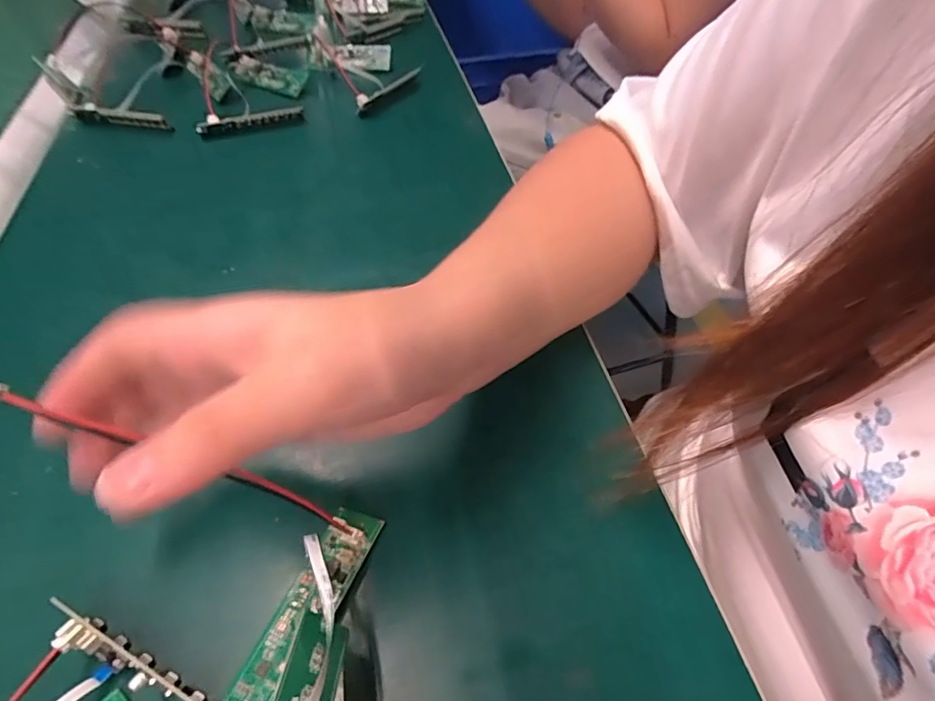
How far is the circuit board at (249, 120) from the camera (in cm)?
42.9
